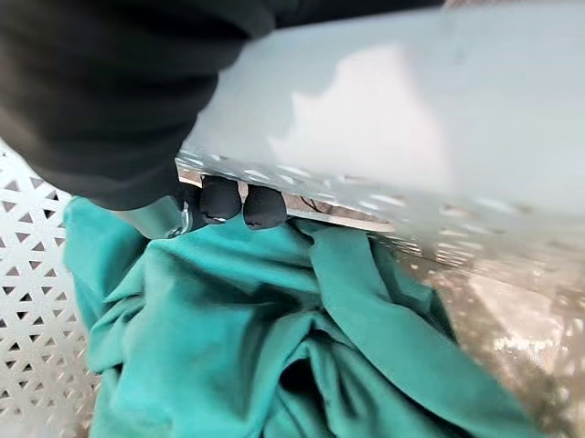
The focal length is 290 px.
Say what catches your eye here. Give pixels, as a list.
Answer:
- teal cloth (275,347)

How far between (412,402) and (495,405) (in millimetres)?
28

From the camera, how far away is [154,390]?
0.095m

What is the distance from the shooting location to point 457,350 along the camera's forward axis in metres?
0.103

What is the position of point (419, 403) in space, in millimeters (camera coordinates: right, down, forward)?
(45, 55, 93)

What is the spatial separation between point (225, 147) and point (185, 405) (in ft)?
0.271

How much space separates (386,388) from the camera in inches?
3.73

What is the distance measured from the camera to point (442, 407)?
0.302ft

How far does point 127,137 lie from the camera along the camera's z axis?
5.5 cm

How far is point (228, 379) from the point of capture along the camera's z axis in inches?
3.94

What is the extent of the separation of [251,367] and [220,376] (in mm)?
11

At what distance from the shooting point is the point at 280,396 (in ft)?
0.331

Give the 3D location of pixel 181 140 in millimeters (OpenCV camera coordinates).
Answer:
(-22, -21, 66)

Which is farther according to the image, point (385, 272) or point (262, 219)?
point (385, 272)

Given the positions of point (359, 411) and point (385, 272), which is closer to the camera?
point (359, 411)

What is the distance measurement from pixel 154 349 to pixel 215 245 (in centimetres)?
4.3

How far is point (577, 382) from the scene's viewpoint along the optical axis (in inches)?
5.01

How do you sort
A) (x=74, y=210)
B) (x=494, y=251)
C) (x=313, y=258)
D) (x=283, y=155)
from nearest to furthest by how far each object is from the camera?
(x=283, y=155) → (x=494, y=251) → (x=313, y=258) → (x=74, y=210)
